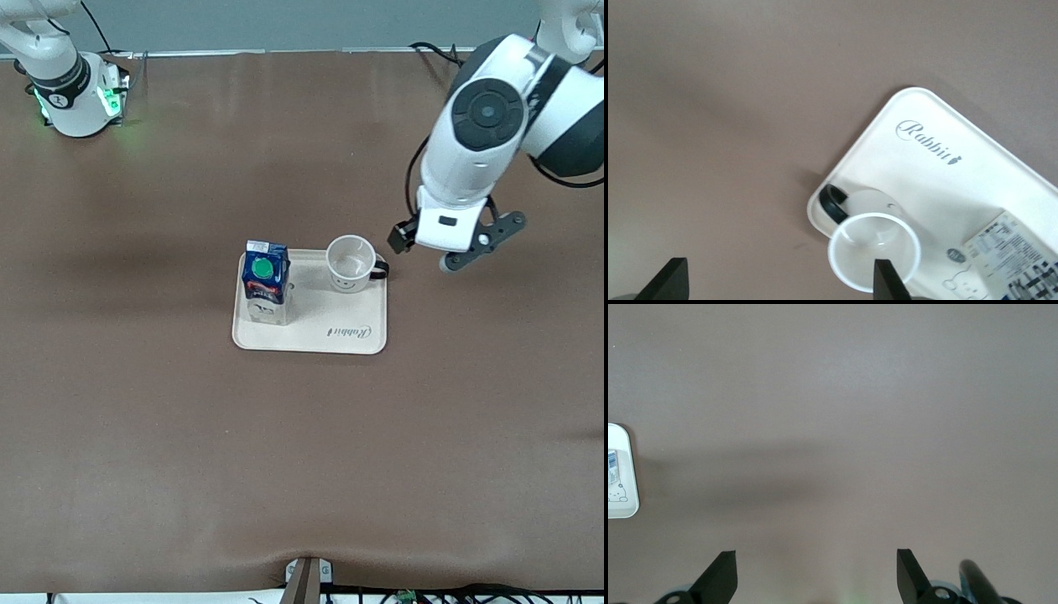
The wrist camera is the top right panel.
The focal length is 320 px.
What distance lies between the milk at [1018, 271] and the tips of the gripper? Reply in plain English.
Straight-line range from the fingertips to the milk at [1018, 271]: 28.0 centimeters.
